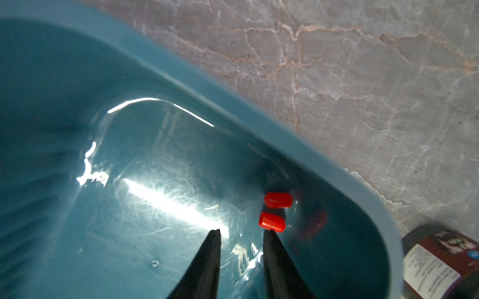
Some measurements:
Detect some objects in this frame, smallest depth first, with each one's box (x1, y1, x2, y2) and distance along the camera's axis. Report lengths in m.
- small red cylinder: [259, 212, 286, 232]; 0.112 m
- small red cylinder: [264, 192, 293, 209]; 0.112 m

